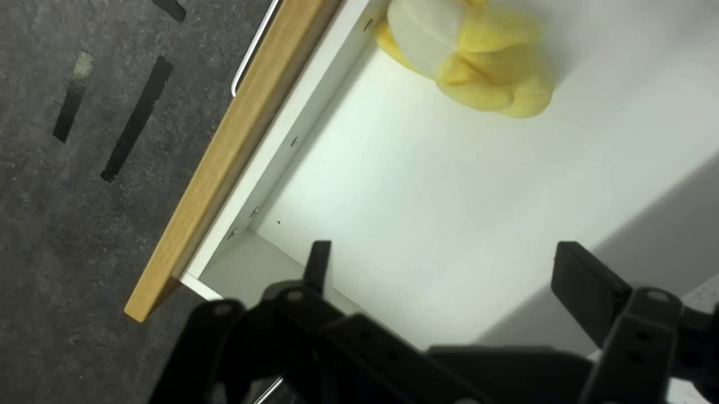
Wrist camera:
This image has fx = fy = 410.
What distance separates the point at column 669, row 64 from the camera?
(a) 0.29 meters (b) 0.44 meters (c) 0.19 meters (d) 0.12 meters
a
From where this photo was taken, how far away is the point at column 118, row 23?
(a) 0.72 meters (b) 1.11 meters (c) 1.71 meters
b
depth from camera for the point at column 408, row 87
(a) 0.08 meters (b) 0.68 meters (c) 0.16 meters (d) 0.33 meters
d
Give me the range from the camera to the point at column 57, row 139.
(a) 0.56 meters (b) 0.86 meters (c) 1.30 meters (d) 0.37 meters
c
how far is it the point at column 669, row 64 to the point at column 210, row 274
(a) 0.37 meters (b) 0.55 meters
a
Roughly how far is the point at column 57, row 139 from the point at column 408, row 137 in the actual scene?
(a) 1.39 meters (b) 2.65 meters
a
